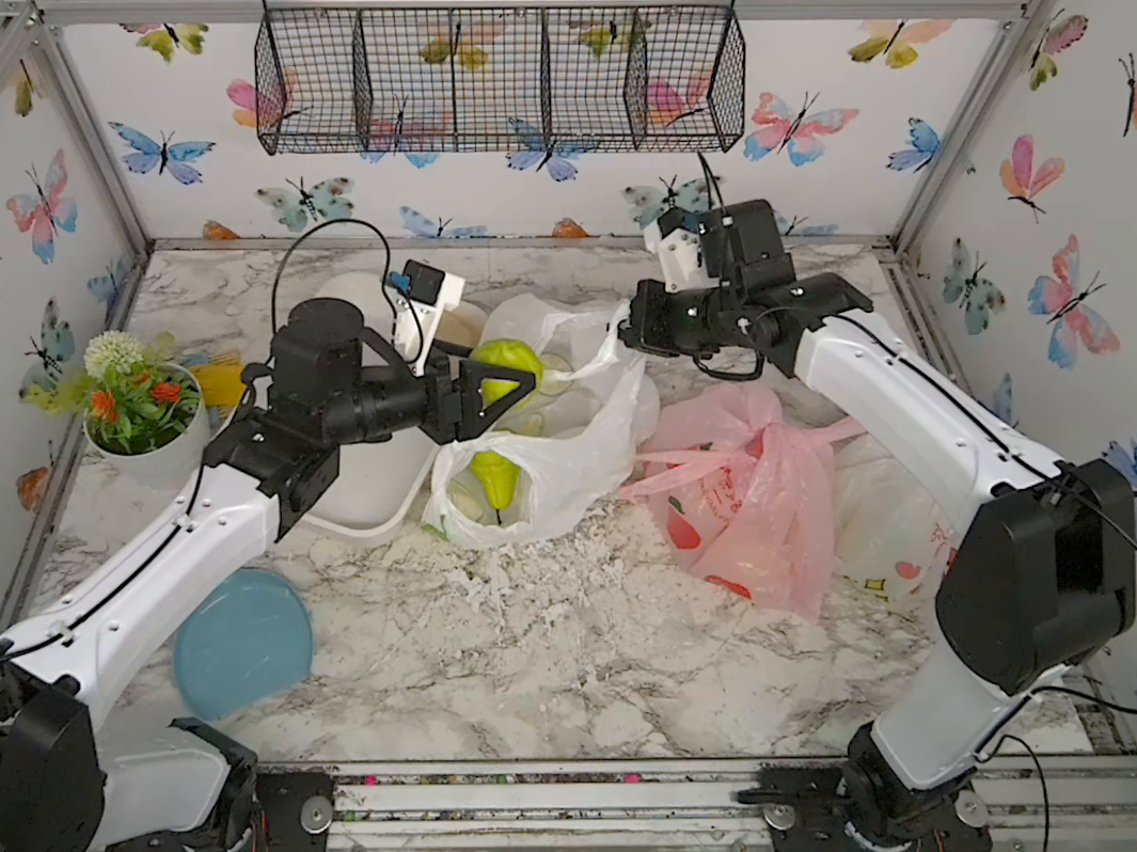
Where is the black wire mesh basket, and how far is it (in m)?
(325, 67), 1.001 m
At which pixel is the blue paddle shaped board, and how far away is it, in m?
(271, 633), 0.862 m
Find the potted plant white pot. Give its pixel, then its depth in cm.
(143, 412), 85.4 cm
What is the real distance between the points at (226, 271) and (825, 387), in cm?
88.9
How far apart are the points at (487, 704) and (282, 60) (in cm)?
77.3
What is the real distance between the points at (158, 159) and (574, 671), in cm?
88.1
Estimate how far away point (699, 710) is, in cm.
81.9
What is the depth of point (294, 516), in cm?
59.5
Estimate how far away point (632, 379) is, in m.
0.808
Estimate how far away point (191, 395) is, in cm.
89.8
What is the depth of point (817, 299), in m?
0.626
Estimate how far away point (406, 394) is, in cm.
66.9
